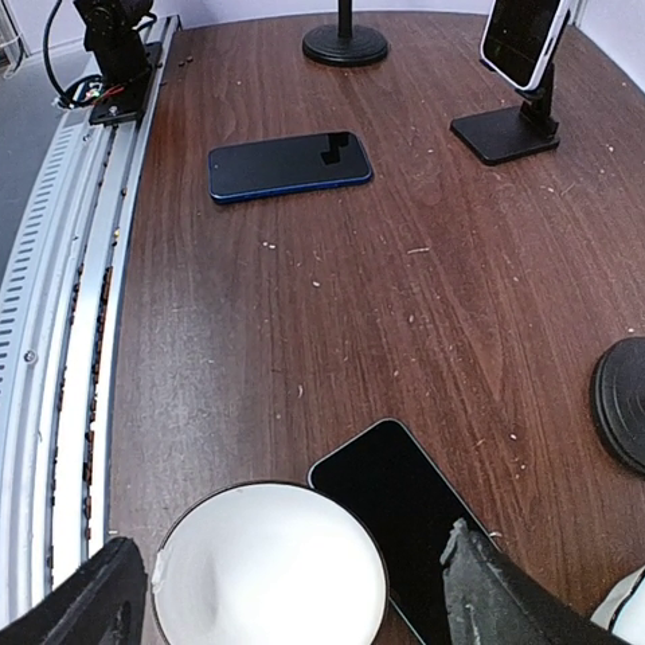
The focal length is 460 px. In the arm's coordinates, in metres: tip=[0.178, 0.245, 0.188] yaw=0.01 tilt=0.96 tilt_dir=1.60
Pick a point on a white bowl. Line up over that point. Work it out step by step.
White bowl: at (268, 565)
Where the gripper would land: (303, 567)
Error right in the image ≈ -0.016 m
Error up in the image ≈ 0.001 m
Image right, in the arm's axes = (cos(yaw), sin(yaw)) = (cos(0.01), sin(0.01)) = (1.000, 0.010)
Image up, in the arm's axes = (-sin(yaw), cos(yaw)) = (-0.010, 1.000)
Move = error right × image right + error up × image up = -0.016 × (1.000, 0.010) + 0.001 × (-0.010, 1.000) = (-0.016, 0.001) m
Goal = tip + move = (0.178, 0.245) + (-0.016, 0.001) = (0.162, 0.246) m
Distance to move = √((-0.016)² + 0.001²) = 0.016 m
Lined up to begin with (within 0.02 m)? 0.016 < 0.02, so yes
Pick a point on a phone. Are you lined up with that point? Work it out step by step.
Phone: at (294, 164)
Where the gripper would land: (303, 567)
Error right in the image ≈ 0.002 m
Error up in the image ≈ 0.331 m
Image right, in the arm's axes = (cos(yaw), sin(yaw)) = (cos(0.01), sin(0.01)) = (1.000, 0.010)
Image up, in the arm's axes = (-sin(yaw), cos(yaw)) = (-0.010, 1.000)
Move = error right × image right + error up × image up = 0.002 × (1.000, 0.010) + 0.331 × (-0.010, 1.000) = (-0.001, 0.331) m
Goal = tip + move = (0.178, 0.245) + (-0.001, 0.331) = (0.177, 0.576) m
Distance to move = √((-0.001)² + 0.331²) = 0.331 m
Lined up (within 0.02 m)? 0.331 ≥ 0.02, so no
